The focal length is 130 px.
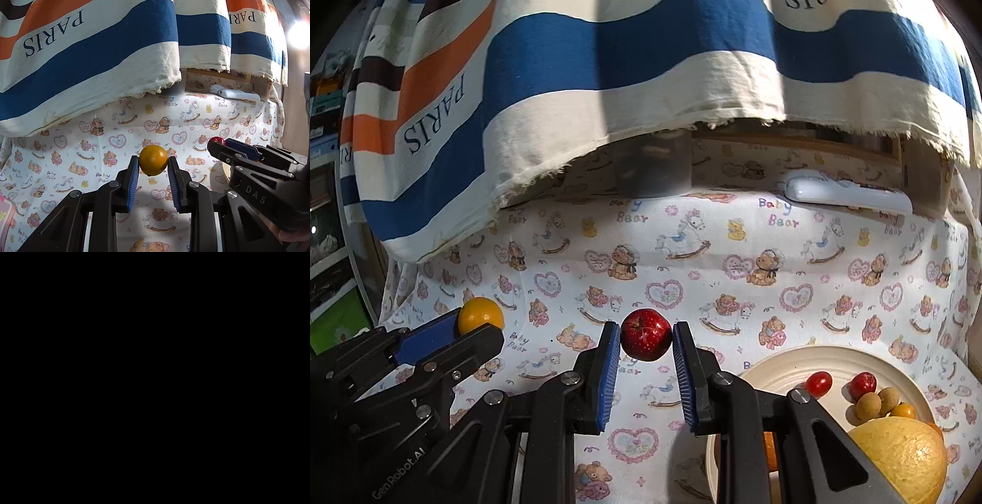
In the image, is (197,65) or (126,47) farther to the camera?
(197,65)

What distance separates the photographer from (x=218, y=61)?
7.17 inches

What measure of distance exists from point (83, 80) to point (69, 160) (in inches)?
7.22

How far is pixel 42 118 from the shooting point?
0.147m

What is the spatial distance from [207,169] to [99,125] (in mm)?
242

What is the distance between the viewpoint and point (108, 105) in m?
0.223

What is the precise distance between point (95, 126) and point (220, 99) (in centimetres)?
28.0

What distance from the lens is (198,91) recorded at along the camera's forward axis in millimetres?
329

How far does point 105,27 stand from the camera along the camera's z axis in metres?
0.134

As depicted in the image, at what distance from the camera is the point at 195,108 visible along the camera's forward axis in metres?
0.260

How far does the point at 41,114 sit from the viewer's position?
146 millimetres

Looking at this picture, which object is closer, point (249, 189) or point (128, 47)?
point (249, 189)

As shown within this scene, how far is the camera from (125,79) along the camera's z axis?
144 mm

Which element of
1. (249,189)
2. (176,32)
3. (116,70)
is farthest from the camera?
(116,70)

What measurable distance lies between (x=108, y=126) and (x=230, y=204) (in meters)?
0.230

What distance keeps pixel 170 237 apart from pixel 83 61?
0.265m

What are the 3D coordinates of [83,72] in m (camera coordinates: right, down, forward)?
(-0.099, -0.074, 0.150)

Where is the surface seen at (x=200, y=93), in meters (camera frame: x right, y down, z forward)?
(0.117, -0.085, 0.313)

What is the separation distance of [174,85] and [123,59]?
13.9cm

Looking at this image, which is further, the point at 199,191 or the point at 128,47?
the point at 128,47

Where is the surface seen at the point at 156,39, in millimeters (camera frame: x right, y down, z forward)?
(2, -91, 116)

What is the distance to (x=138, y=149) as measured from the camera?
267mm

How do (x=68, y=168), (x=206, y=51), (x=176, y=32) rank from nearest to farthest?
(x=176, y=32) < (x=206, y=51) < (x=68, y=168)
